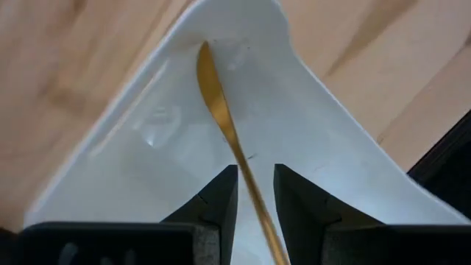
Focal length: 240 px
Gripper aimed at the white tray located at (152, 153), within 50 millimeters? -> No.
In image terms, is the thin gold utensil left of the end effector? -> Yes.
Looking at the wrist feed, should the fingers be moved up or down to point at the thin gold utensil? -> Up.
